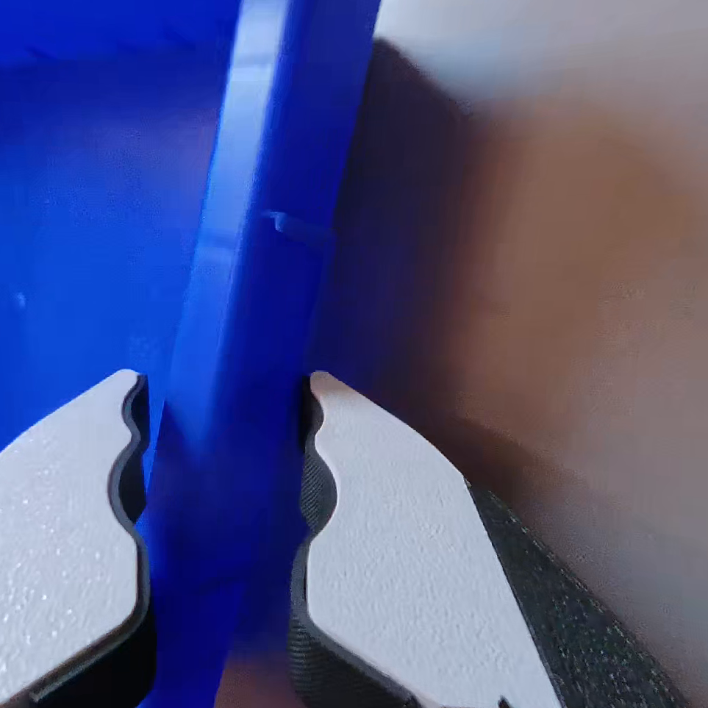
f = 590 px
| depth reading for the spot at pixel column 56, row 187 | 0.211 meters |
| the spot at pixel column 123, row 178 depth value | 0.193 meters |
| distance camera to the spot at pixel column 288, row 284 | 0.121 meters |
| line length the spot at pixel column 288, row 284 to the spot at pixel column 123, row 178 | 0.106 meters |
| farther target (the spot at pixel column 254, row 685, the spot at pixel column 19, row 544) | the spot at pixel column 254, row 685 |
| the spot at pixel column 292, row 279 depth estimate | 0.122 meters |
| point-to-point distance the spot at pixel column 314, row 519–the spot at pixel column 56, row 187 | 0.176 meters |
